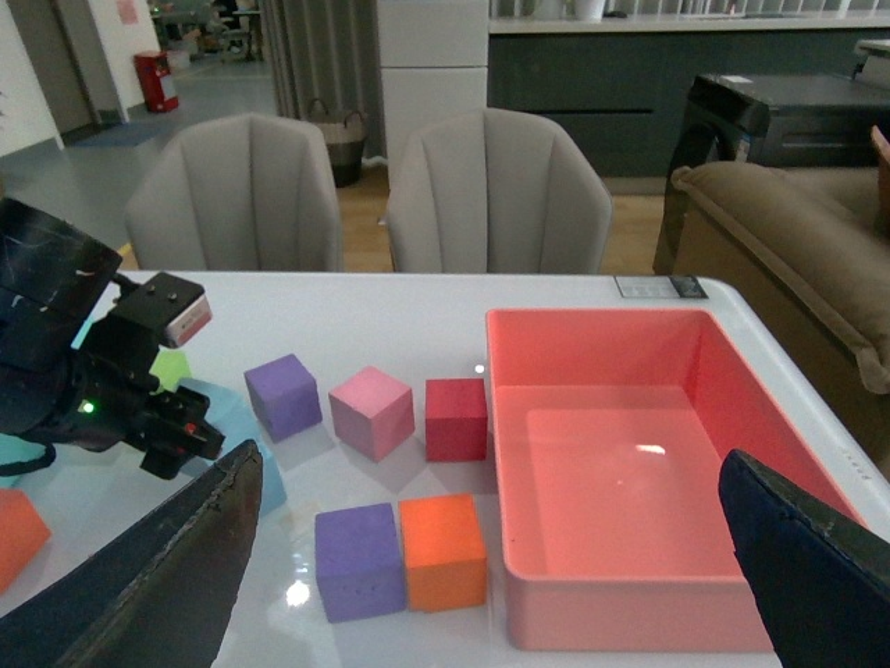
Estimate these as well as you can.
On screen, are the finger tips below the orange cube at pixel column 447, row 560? no
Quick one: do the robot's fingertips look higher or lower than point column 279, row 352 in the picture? lower
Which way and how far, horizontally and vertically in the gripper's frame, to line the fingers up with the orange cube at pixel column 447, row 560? 0.8 cm left; 26.8 cm down
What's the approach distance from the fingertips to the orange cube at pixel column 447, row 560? 19.1 cm
